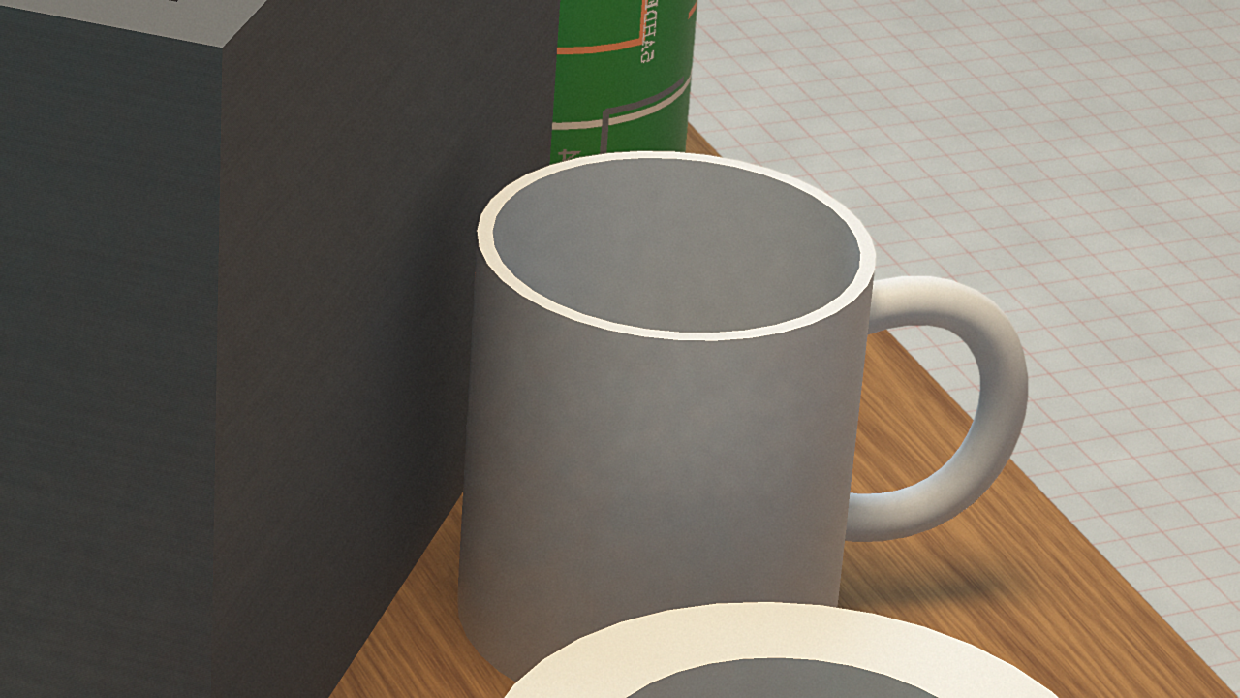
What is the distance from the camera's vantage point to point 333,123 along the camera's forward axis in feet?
2.337

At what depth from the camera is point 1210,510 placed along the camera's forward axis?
2337 millimetres

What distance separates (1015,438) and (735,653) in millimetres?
113

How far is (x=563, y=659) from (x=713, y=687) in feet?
0.093

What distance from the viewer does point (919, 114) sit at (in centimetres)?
277.6

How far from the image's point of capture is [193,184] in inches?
25.97

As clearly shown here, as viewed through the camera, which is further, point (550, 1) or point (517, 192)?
point (550, 1)

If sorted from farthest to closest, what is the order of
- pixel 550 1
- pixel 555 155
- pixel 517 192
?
1. pixel 555 155
2. pixel 550 1
3. pixel 517 192

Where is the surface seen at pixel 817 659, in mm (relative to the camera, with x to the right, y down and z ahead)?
(36, 57, 721)

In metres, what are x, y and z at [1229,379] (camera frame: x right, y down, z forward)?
(0.382, 0.019, 2.476)

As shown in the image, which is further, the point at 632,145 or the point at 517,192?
the point at 632,145

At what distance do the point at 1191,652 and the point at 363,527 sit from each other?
0.174 meters

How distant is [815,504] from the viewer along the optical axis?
30.56 inches

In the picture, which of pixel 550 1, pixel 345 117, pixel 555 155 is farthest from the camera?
pixel 555 155

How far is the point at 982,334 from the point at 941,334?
171.3 cm

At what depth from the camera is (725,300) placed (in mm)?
821

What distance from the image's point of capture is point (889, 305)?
787 millimetres

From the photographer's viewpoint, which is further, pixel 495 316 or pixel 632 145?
pixel 632 145

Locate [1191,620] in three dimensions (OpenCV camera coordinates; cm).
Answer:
(32.2, 15.3, 223.1)

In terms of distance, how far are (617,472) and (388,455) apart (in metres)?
0.057

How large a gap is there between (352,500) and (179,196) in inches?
4.94

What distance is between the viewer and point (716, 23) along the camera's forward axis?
9.468 ft

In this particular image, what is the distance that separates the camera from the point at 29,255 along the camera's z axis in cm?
67.6
